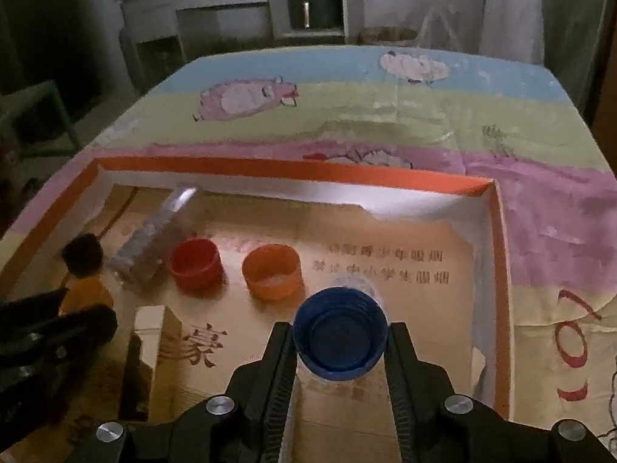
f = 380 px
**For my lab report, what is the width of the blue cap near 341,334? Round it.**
roughly 0.03 metres

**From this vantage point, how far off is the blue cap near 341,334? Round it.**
roughly 0.12 metres

